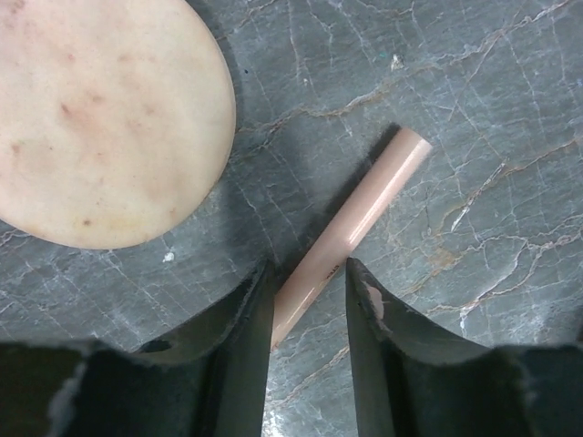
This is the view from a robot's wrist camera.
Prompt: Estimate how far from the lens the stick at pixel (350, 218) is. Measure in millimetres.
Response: 138 millimetres

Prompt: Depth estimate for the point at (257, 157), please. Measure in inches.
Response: 5.5 inches

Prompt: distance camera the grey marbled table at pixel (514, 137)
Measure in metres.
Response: 0.141 metres

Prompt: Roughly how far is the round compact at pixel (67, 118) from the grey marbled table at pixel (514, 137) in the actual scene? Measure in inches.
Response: 5.9 inches

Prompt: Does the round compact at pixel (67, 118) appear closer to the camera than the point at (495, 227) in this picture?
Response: yes

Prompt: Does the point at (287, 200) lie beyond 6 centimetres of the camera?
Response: yes

